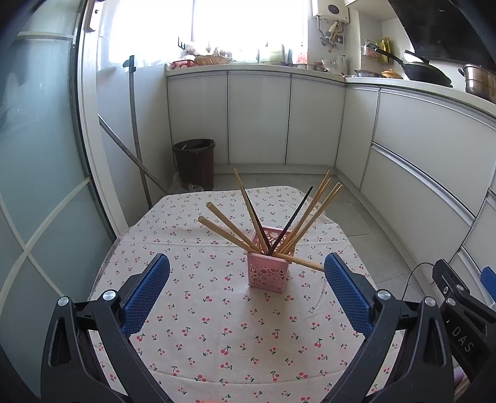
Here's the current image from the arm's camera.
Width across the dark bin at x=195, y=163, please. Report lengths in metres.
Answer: Somewhere near 0.217 m.
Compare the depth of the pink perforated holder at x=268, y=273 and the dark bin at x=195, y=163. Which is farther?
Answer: The dark bin sits farther back.
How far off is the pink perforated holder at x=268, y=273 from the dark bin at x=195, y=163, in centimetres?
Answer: roughly 85.2 cm
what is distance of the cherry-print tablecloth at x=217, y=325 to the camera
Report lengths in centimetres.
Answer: 27.5 cm from the camera.
